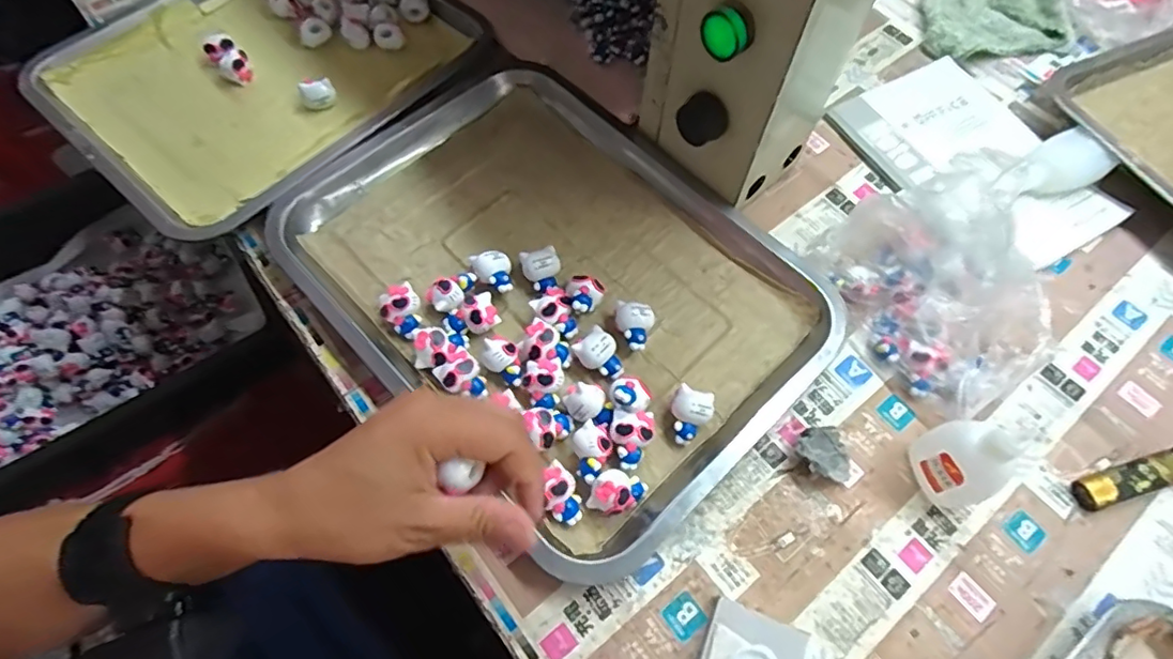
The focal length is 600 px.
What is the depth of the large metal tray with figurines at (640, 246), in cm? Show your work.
Opposite edges: (387, 128), (729, 473)
Actual size ~ 33.4 cm
Size in pixels = sqrt((729 - 387)**2 + (473 - 128)**2) = 486 px
Distance from the camera = focal length * actual size / size in pixels = 600 * 33.4 / 486 = 41.2 cm
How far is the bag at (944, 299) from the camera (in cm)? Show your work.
Opposite edges: (968, 151), (968, 417)
Actual size ~ 16.4 cm
Size in pixels = 417 - 151 = 266 px
Distance from the camera = focal length * actual size / size in pixels = 600 * 16.4 / 266 = 37.0 cm
